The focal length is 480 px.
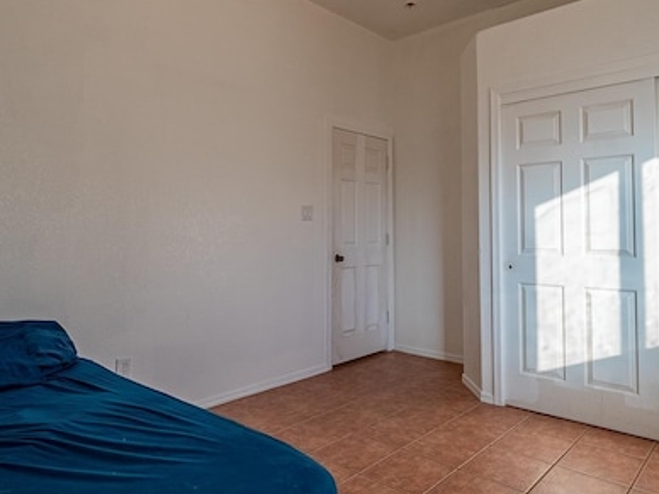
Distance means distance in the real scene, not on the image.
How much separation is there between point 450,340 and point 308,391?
144 cm

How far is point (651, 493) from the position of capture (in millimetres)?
2053

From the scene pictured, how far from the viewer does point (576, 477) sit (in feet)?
7.30

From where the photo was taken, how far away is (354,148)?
431 cm

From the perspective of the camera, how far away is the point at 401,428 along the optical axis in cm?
289

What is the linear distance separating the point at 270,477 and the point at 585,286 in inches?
89.9

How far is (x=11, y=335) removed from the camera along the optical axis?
2286 millimetres

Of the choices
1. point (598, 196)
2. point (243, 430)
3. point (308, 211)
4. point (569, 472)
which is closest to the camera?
point (243, 430)

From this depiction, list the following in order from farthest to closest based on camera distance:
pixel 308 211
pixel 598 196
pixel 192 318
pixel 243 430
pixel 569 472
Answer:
pixel 308 211 > pixel 192 318 > pixel 598 196 > pixel 569 472 > pixel 243 430

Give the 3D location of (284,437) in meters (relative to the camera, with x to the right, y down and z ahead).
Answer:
(-0.24, 1.08, 2.86)

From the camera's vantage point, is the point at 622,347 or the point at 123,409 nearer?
the point at 123,409

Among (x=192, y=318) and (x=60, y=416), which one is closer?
(x=60, y=416)

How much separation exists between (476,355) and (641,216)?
1491 millimetres

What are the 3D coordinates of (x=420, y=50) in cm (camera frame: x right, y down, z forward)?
(89, -192, 442)

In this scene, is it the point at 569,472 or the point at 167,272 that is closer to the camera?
the point at 569,472

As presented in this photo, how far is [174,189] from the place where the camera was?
3159mm

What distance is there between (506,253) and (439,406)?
44.1 inches

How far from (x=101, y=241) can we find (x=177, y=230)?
46 centimetres

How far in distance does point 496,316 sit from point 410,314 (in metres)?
1.51

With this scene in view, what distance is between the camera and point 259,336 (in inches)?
142

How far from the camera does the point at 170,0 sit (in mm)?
3092

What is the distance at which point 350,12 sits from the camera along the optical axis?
407cm

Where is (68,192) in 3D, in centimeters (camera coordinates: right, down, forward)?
(-140, -31, 275)
